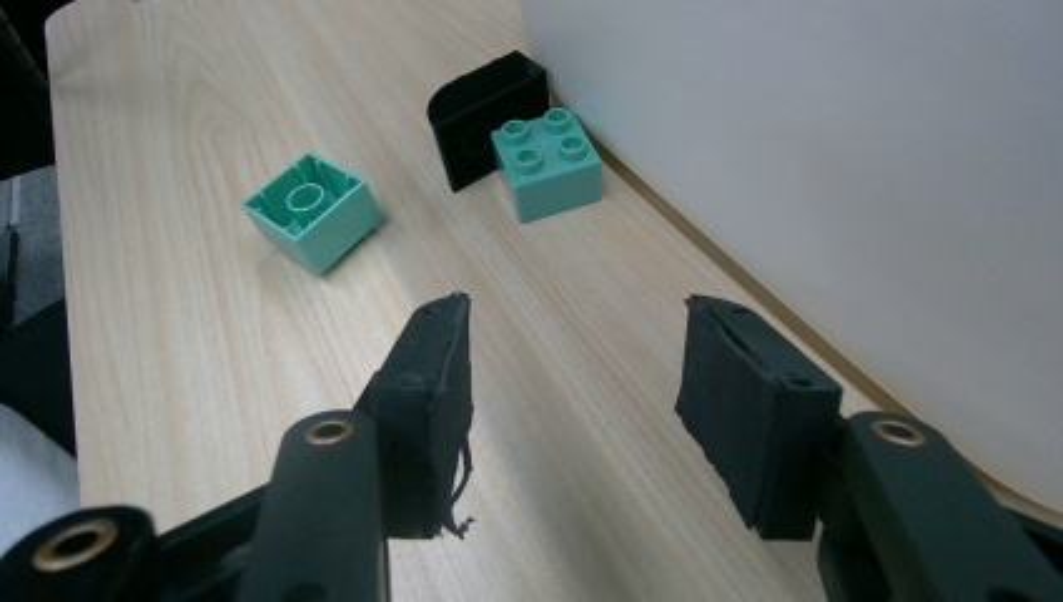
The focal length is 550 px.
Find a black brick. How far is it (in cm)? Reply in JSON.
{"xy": [472, 111], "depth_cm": 19.0}
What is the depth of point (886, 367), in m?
0.134
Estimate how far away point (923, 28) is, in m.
0.086
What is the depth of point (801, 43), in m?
0.107
